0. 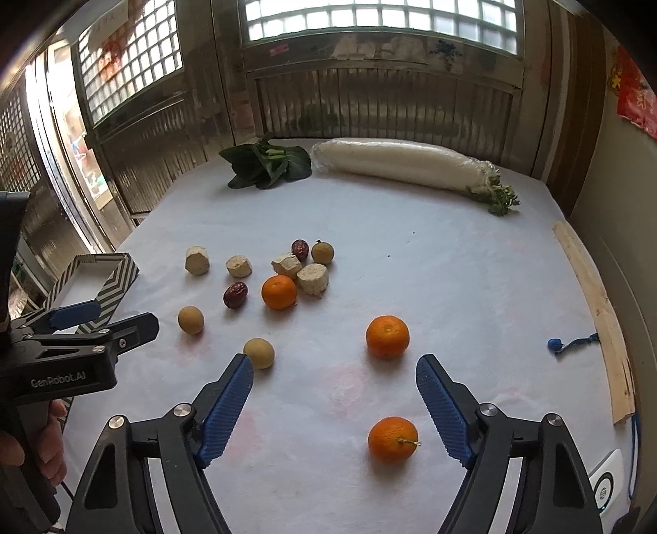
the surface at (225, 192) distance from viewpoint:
40.7 cm
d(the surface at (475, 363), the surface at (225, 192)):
45.3 cm
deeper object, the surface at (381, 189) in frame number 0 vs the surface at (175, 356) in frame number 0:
the surface at (381, 189) in frame number 0
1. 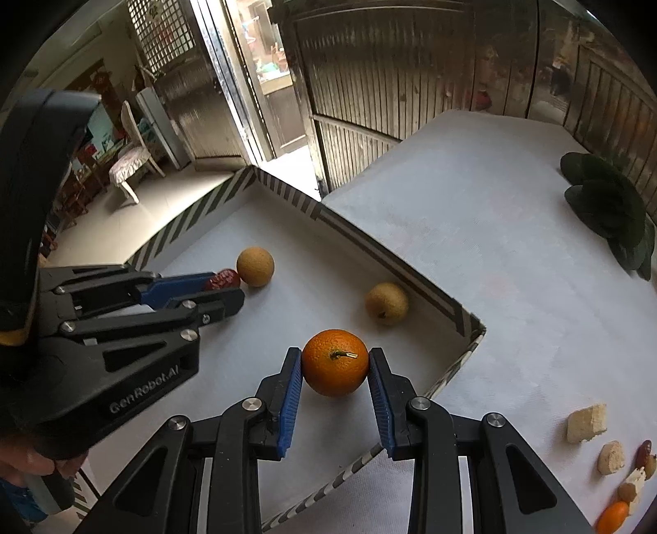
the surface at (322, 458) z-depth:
11.4 cm
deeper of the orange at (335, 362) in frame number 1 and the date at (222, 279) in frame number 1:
the date
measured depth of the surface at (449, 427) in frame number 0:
7.3 cm
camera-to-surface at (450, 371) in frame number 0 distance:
18.0 cm
